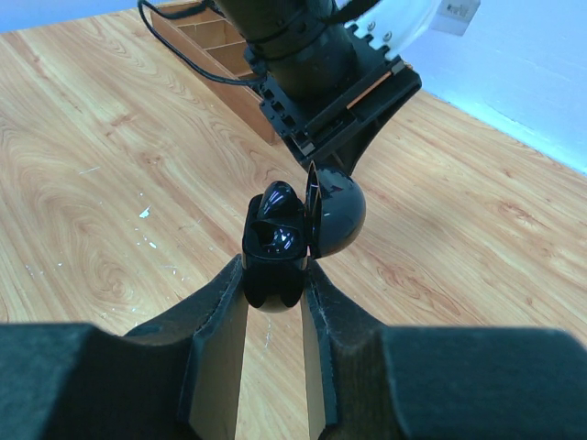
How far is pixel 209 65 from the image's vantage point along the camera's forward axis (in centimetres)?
49.1

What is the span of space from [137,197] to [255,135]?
17.0cm

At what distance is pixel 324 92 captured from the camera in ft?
0.78

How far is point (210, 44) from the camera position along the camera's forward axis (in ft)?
1.91

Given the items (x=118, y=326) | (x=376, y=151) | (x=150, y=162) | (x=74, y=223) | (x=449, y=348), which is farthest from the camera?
(x=376, y=151)

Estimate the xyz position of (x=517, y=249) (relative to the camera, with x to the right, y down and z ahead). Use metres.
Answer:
(0.244, 0.035, 0.380)

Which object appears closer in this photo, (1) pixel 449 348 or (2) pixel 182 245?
(1) pixel 449 348

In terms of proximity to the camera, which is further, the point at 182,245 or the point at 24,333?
the point at 182,245

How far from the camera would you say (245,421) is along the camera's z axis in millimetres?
248

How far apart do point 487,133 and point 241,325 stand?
0.54 m

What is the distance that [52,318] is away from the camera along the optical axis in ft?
0.92

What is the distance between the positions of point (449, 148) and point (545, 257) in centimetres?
18.6

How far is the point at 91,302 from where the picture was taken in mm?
292

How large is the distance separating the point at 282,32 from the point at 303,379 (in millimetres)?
238

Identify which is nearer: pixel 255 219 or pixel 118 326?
pixel 255 219

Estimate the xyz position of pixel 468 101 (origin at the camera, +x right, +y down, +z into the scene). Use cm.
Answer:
(28.7, -18.8, 57.3)

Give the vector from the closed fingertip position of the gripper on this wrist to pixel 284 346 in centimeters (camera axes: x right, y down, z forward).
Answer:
(0.2, 8.4, 13.6)

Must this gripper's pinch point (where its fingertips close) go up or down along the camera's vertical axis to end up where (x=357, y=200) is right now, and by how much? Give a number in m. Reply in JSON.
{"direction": "up", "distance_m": 0.025}

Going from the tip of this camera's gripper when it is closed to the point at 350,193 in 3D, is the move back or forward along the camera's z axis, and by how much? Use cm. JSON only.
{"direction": "back", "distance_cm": 3.9}

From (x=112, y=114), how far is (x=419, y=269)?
0.42 metres

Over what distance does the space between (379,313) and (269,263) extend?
23.6cm

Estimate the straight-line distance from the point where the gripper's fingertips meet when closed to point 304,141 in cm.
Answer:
12.0

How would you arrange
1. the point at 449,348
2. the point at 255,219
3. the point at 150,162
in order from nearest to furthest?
the point at 449,348, the point at 255,219, the point at 150,162

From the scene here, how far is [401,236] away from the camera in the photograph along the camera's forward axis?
0.38 meters

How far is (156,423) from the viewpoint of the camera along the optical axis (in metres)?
0.05

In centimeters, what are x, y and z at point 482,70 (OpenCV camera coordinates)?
(29.1, -22.4, 53.5)

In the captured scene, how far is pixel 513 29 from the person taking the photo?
19.01 inches
